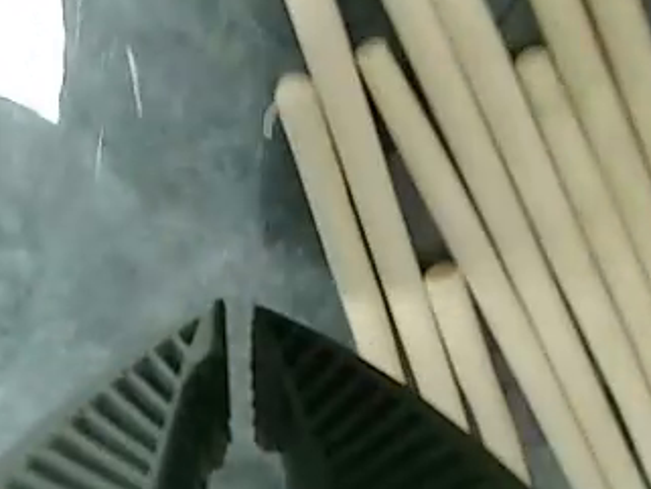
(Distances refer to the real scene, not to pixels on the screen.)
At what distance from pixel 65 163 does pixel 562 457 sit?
93 millimetres

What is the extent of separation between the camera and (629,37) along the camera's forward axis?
113 millimetres

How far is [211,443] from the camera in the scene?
0.117 metres

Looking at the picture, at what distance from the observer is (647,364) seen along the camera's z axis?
144mm

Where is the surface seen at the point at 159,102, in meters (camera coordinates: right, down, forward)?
(-0.023, -0.019, 0.123)

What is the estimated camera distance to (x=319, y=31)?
0.113 metres

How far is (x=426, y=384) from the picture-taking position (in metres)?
0.146

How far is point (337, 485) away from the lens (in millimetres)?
95

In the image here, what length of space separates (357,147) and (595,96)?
0.031m

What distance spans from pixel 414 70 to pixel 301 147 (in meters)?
0.018

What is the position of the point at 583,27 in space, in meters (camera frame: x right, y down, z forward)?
(0.032, -0.027, 0.113)

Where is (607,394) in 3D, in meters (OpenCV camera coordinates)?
(0.045, 0.024, 0.151)

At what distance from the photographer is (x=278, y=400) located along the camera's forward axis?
0.375ft

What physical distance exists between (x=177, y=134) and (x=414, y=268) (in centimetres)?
3.9

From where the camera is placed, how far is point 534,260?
132 mm

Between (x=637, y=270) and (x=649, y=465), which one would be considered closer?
(x=637, y=270)

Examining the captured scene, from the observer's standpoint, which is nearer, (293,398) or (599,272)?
(293,398)

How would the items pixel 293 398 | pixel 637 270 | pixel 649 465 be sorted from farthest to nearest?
pixel 649 465
pixel 637 270
pixel 293 398

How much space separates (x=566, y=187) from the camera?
0.126 meters

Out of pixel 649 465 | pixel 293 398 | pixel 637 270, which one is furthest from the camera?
pixel 649 465

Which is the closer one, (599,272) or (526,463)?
(599,272)

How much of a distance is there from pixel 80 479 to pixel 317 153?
5.2 centimetres

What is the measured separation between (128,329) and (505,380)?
60 mm
